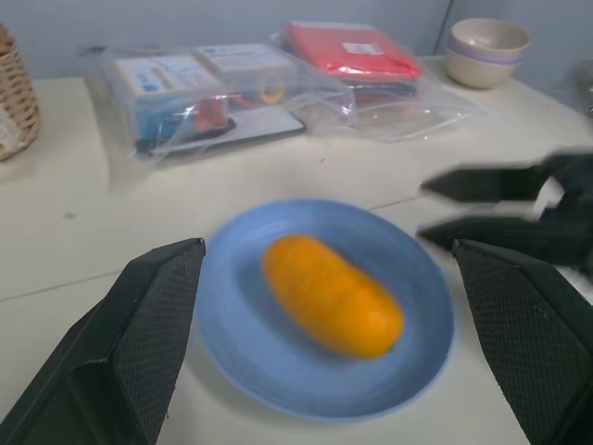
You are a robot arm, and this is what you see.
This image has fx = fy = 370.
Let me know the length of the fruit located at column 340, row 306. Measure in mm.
107 mm
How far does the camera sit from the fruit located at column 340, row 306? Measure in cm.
22.5 cm
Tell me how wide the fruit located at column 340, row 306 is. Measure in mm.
53 mm
